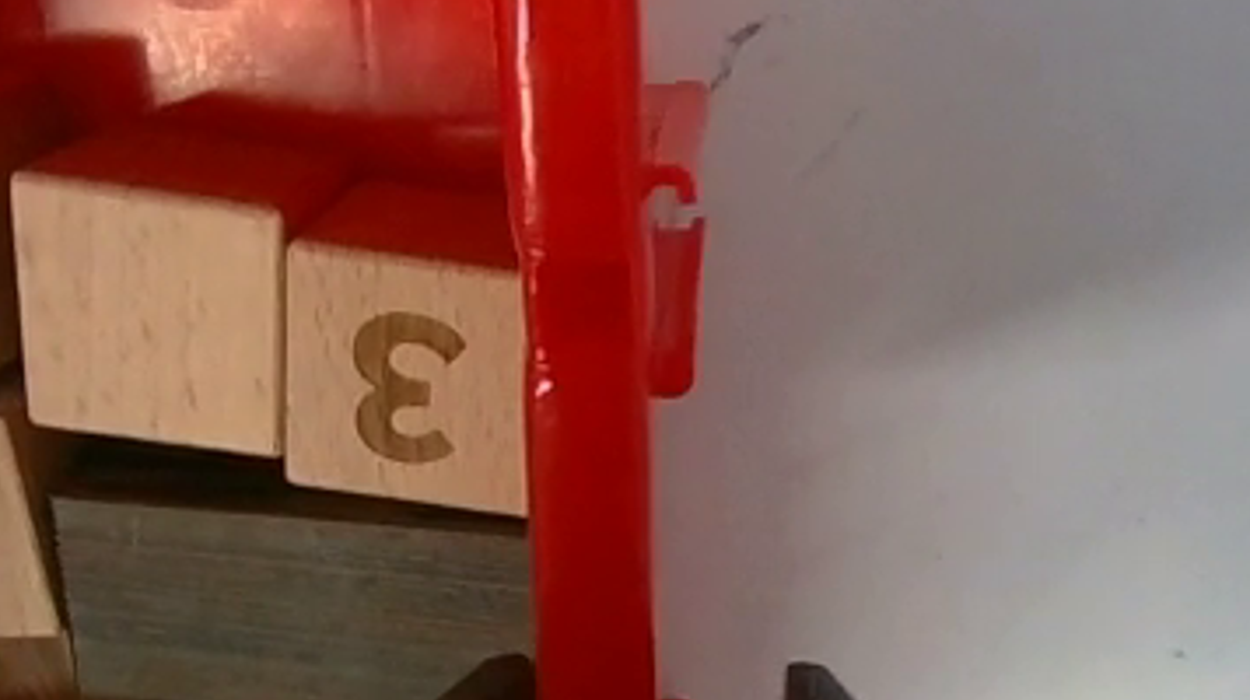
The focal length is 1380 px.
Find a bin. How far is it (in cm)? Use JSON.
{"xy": [575, 218], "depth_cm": 10.3}
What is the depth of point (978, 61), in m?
0.171
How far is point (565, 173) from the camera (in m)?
0.102
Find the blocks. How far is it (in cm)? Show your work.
Pixel: (169, 288)
Edges: (127, 434), (188, 129)
Apparent size = √((188 - 127)² + (434 - 129)²) = 311 px
Real size ≈ 3.8 cm
Distance = focal length × real size / apparent size = 1380 × 3.8 / 311 = 16.9 cm
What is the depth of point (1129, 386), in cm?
18.9
